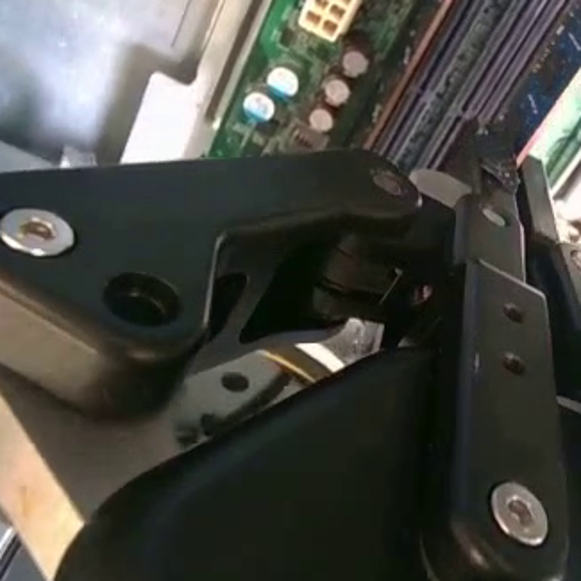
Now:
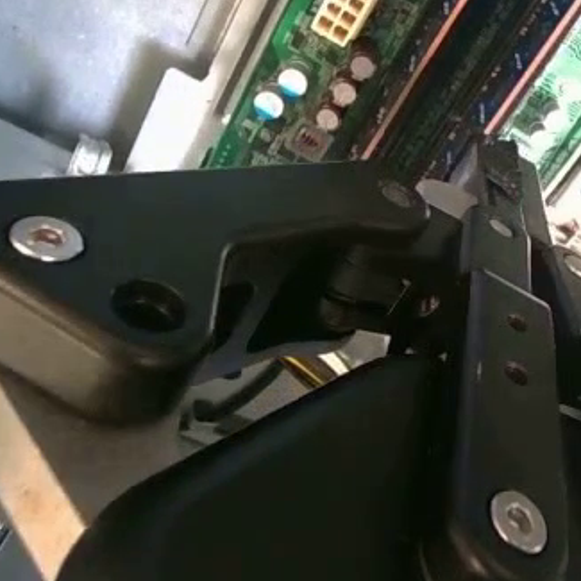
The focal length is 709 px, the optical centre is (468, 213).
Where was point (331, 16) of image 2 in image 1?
[319, 11]
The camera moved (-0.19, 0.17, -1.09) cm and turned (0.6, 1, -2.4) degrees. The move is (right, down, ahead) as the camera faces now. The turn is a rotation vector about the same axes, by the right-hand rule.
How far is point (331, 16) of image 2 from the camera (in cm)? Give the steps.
In image 1: (319, 11)
Lens distortion: small
Corrected for the turn = (319, 11) rotated by (-0.6, -1, 2.4) degrees = (315, 12)
Shift in x = 315 - 331 = -16 px
Pixels from centre = 315 - 468 = -153 px
Depth = (focal length · move right - pixels from centre · move ahead) / shift = (709 · (-0.19) - (-153) · (-1.09)) / (-16) = (-134.71 - 166.77) / (-16) = -301.48 / (-16) = 18.8 cm
